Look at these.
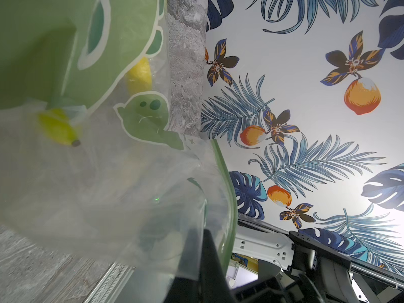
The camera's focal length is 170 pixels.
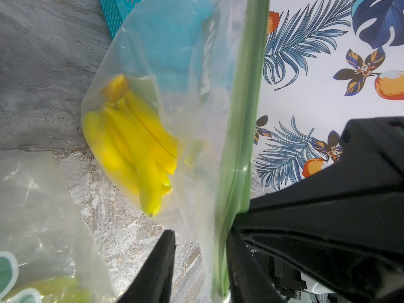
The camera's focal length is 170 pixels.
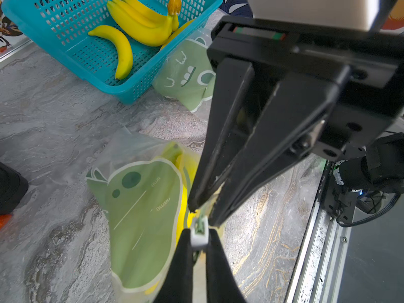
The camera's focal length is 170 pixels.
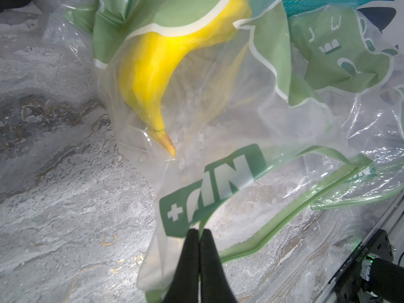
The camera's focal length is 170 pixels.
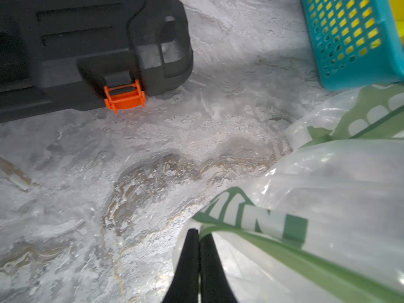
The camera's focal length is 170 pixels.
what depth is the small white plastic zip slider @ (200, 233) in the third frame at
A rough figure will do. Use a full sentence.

The depth at the small white plastic zip slider @ (200, 233) in the third frame is 89 millimeters.

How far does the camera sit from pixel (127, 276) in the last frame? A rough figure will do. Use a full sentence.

Pixel (127, 276) in the last frame sits 188 millimeters from the camera.

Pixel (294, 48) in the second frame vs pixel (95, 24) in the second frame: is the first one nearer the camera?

Nope

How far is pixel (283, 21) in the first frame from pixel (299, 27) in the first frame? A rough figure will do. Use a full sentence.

As the crow flies, pixel (283, 21) in the first frame to pixel (299, 27) in the first frame is 43 millimeters.

